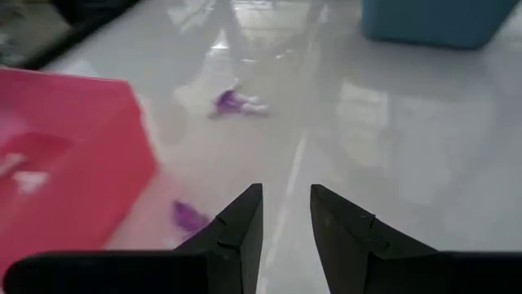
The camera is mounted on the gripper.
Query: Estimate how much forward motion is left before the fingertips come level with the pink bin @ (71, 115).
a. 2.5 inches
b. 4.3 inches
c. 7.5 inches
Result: b. 4.3 inches
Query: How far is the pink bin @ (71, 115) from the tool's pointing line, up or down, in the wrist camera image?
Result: 0.4 inches up
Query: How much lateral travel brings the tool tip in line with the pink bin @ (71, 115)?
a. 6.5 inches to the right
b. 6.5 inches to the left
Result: b. 6.5 inches to the left
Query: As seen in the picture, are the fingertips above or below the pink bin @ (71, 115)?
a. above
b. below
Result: b. below
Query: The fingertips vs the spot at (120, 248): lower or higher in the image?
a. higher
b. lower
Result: a. higher
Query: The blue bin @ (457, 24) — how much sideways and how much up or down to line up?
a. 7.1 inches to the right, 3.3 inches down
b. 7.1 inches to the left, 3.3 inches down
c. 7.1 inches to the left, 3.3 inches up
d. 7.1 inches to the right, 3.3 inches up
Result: d. 7.1 inches to the right, 3.3 inches up
